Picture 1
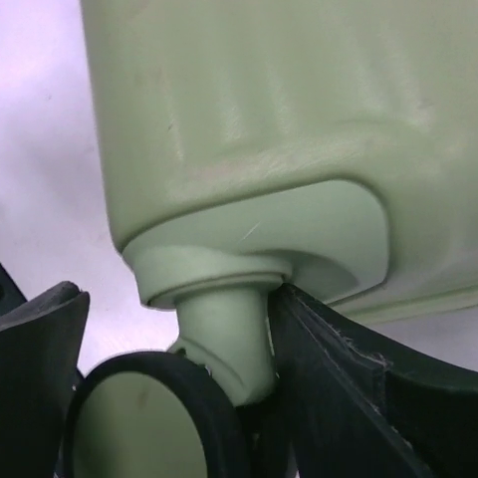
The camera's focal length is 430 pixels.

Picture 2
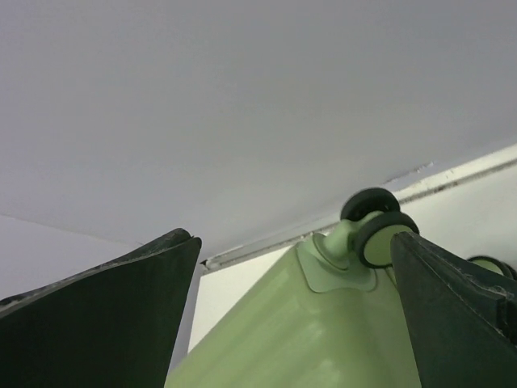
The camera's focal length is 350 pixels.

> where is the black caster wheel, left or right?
Right
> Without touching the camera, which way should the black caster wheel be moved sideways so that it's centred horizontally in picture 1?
Right
